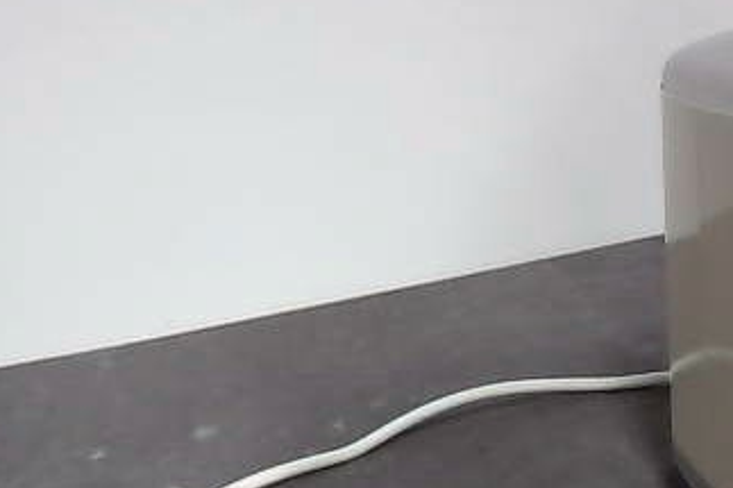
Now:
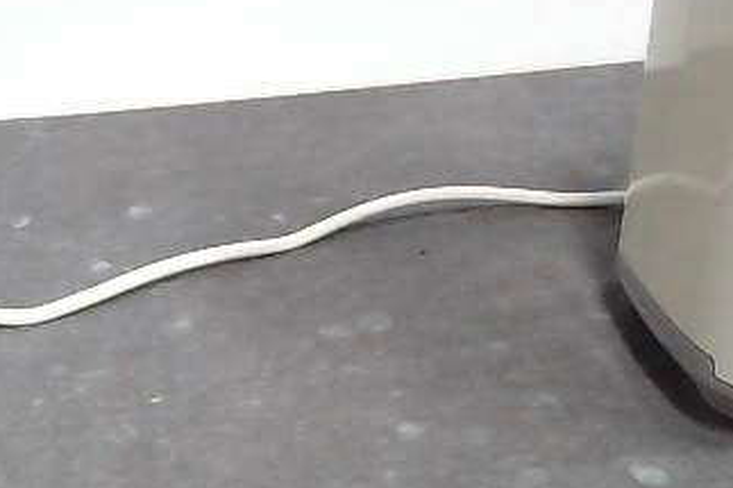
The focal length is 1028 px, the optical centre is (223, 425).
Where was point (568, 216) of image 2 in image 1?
[621, 400]
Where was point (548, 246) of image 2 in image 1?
[604, 433]
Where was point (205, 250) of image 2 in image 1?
[272, 468]
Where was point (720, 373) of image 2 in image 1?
out of view
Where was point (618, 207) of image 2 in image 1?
[665, 388]
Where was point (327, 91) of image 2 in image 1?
[373, 293]
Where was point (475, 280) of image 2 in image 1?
[536, 475]
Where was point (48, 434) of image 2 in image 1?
out of view
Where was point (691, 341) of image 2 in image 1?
out of view
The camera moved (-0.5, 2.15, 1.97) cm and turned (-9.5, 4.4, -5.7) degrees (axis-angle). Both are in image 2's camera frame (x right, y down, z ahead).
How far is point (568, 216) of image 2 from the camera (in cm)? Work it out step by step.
Match in image 1: (621, 400)
Lens distortion: small
Corrected for the turn = (621, 400) rotated by (9.5, -4.4, 5.7) degrees = (547, 266)
Parallax in y = 266 − 216 = 50 px
Pixels from centre = 266 − 425 = -159 px
Depth = (focal length × move down − pixels from centre × move ahead) / parallax = (1028 × 2.15 − (-159) × 1.97) / 50 = (2210.2 − (-313.23)) / 50 = 2523.43 / 50 = 50.5 cm
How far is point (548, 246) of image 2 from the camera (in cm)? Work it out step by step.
Match in image 1: (604, 433)
Lens distortion: small
Corrected for the turn = (604, 433) rotated by (9.5, -4.4, 5.7) degrees = (525, 297)
Parallax in y = 297 − 246 = 51 px
Pixels from centre = 297 − 425 = -128 px
Depth = (focal length × move down − pixels from centre × move ahead) / parallax = (1028 × 2.15 − (-128) × 1.97) / 51 = (2210.2 − (-252.16)) / 51 = 2462.36 / 51 = 48.3 cm
